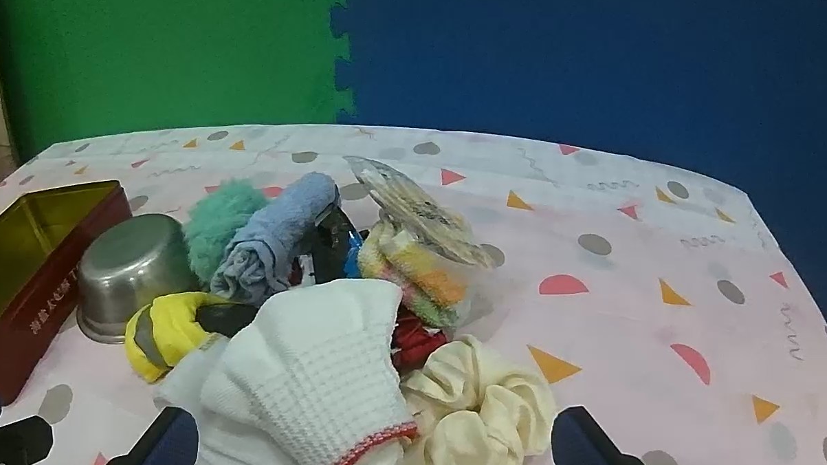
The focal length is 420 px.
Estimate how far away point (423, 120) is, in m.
0.505
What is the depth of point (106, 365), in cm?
24.0
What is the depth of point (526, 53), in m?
0.418
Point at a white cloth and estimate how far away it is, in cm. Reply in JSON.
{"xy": [310, 377], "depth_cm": 16.2}
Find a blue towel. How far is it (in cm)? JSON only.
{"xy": [260, 253], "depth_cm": 24.7}
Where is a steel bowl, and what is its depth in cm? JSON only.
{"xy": [138, 263], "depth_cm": 26.1}
